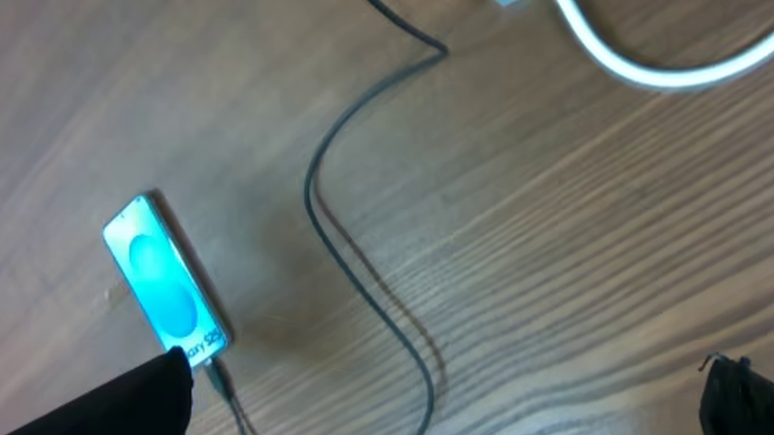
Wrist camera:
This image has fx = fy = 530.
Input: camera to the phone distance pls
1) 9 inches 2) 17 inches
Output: 2
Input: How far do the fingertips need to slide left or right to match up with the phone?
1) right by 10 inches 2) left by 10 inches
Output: 2
